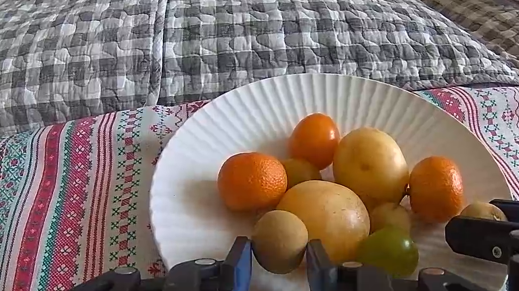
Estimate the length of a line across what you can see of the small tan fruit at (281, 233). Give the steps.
Actual span ≈ 2.6 cm
Edge pixels: (268, 271), (289, 212)
Span in the image = sqrt((289 - 268)^2 + (271 - 212)^2) = 63 px
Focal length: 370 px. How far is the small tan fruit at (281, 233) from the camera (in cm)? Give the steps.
Distance from the camera = focal length * actual span / span in the image = 370 * 2.6 / 63 = 15.3 cm
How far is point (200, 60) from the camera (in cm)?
30.6
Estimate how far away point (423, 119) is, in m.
0.252
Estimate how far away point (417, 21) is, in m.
0.347
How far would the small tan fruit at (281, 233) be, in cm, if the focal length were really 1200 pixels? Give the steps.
Distance from the camera = focal length * actual span / span in the image = 1200 * 2.6 / 63 = 49.5 cm
